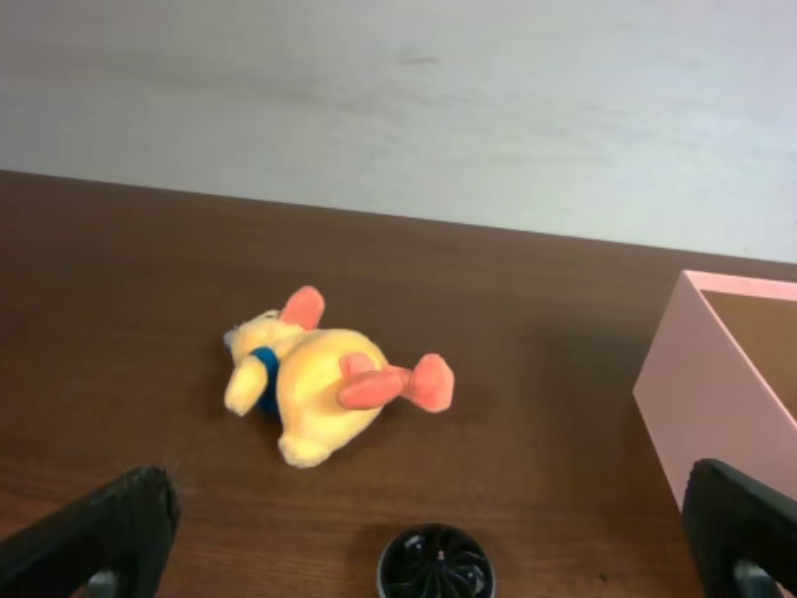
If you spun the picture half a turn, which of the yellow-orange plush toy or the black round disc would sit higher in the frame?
the black round disc
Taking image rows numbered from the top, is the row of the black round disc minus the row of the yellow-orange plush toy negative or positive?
positive
